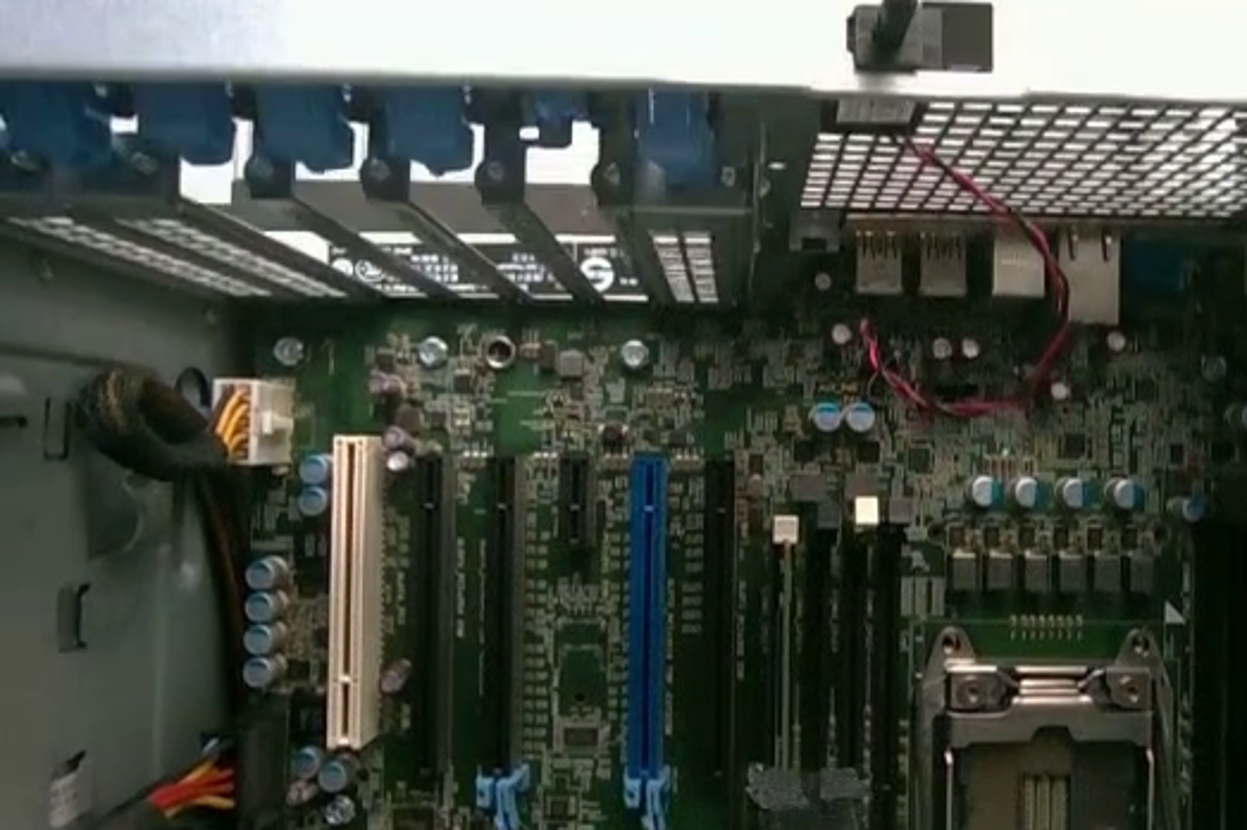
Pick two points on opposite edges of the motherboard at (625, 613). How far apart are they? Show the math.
Physical size ≈ 27.0 cm
Endpoints: (253, 642), (1190, 571)
Size in the image = √((1190 - 253)² + (642 - 571)²) = 940 px
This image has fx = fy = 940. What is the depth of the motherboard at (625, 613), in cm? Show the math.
Depth = focal length × physical size / size in the image = 940 × 27.0 / 940 = 27.0 cm
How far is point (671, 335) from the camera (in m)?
0.275
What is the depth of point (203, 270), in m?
0.225
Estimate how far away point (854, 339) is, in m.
0.275
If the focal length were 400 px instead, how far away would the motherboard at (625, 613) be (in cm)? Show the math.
Depth = focal length × physical size / size in the image = 400 × 27.0 / 940 = 11.5 cm
